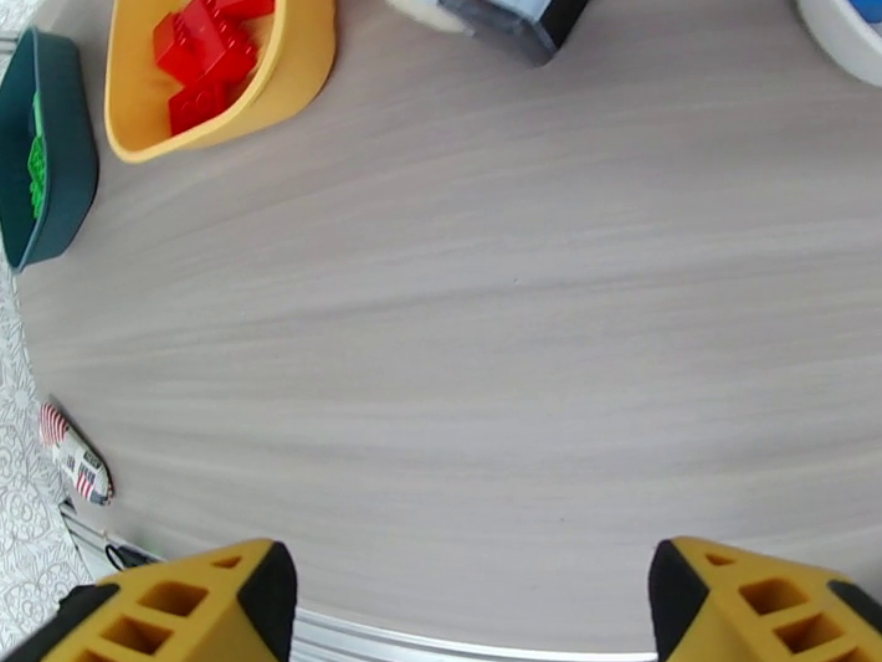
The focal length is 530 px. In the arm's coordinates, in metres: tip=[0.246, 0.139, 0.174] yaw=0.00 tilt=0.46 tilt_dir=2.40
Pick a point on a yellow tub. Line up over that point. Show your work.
Yellow tub: at (296, 39)
Spot straight below the gripper: (606, 364)
Error right in the picture ≈ -0.132 m
Error up in the picture ≈ 0.156 m
Picture right, in the arm's axes = (cos(yaw), sin(yaw)) = (cos(0.00), sin(0.00)) = (1.000, 0.000)
Picture up, in the arm's axes = (-sin(yaw), cos(yaw)) = (0.000, 1.000)
Move = error right × picture right + error up × picture up = -0.132 × (1.000, 0.000) + 0.156 × (0.000, 1.000) = (-0.132, 0.156) m
New position = tip + move = (0.246, 0.139) + (-0.132, 0.156) = (0.114, 0.295) m
Length of the move = √((-0.132)² + 0.156²) = 0.204 m
Lined up already (within 0.02 m)? 0.204 ≥ 0.02, so no
